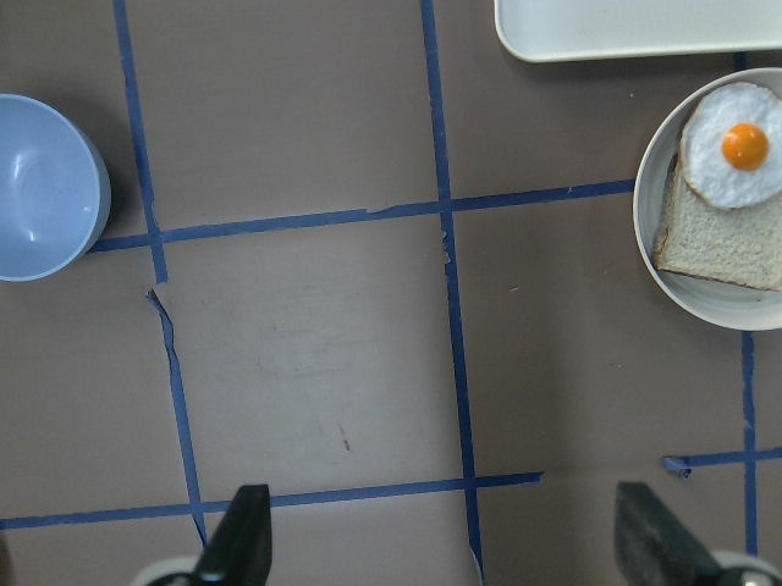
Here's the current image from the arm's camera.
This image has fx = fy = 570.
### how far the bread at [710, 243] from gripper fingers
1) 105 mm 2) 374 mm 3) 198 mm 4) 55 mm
2

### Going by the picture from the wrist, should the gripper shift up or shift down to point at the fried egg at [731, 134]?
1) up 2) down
1

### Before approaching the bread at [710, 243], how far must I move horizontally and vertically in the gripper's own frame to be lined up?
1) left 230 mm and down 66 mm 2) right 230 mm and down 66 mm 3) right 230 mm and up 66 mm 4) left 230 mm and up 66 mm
3

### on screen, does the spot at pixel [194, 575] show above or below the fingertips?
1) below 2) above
1

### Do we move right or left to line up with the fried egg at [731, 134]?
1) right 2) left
1

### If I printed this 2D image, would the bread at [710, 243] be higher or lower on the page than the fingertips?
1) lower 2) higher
2

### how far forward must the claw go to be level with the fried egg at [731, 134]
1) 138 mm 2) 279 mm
2

